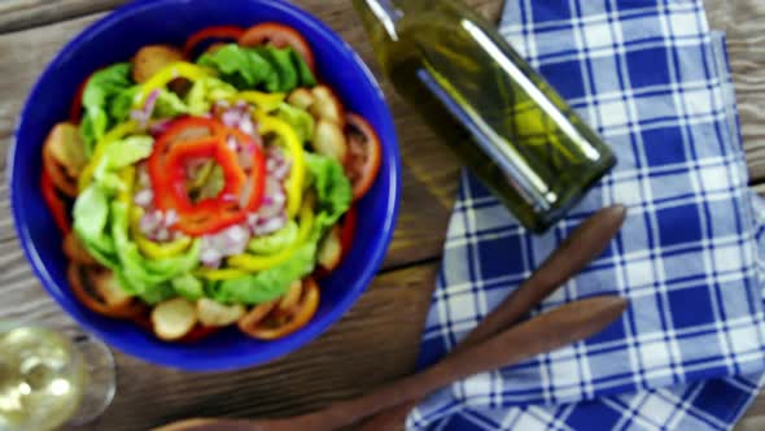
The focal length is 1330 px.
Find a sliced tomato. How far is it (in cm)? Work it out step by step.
Location: (362, 155)
Opposite edges: (359, 116), (363, 195)
Size in the image = √((363 - 359)² + (195 - 116)²) = 79 px
True size ≈ 5.5 cm
Depth = focal length · true size / size in the image = 1330 · 5.5 / 79 = 92.6 cm
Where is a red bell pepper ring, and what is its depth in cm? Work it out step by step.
Location: (167, 144)
Opposite edges: (154, 205), (199, 117)
Size in the image = √((199 - 154)² + (205 - 117)²) = 99 px
True size ≈ 6.5 cm
Depth = focal length · true size / size in the image = 1330 · 6.5 / 99 = 87.3 cm
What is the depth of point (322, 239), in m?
0.913
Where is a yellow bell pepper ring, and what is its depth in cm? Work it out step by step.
Location: (293, 153)
Opposite edges: (276, 118), (298, 210)
Size in the image = √((298 - 276)² + (210 - 118)²) = 95 px
True size ≈ 6.3 cm
Depth = focal length · true size / size in the image = 1330 · 6.3 / 95 = 88.2 cm
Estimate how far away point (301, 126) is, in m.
0.900
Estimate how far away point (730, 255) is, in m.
0.989
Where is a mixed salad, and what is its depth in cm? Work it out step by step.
Location: (208, 183)
Opposite edges: (68, 269), (342, 105)
Size in the image = √((342 - 68)² + (269 - 105)²) = 319 px
True size ≈ 21.3 cm
Depth = focal length · true size / size in the image = 1330 · 21.3 / 319 = 88.8 cm
